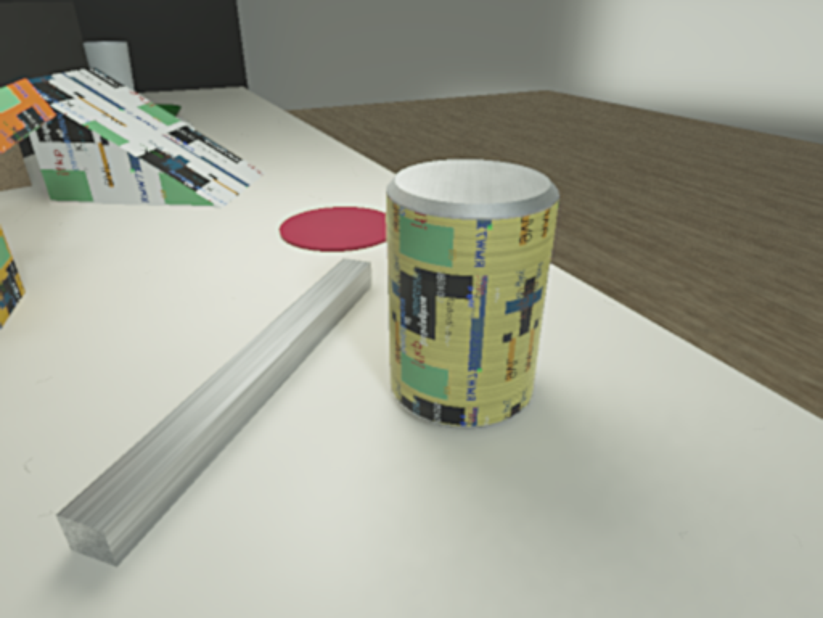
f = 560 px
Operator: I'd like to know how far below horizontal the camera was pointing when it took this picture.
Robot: 29 degrees
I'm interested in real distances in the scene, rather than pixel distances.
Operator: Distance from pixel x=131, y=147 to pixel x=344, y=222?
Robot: 0.226m
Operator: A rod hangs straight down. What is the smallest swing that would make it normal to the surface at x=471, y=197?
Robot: 1 degree
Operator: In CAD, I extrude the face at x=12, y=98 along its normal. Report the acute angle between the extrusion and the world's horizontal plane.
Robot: 26 degrees
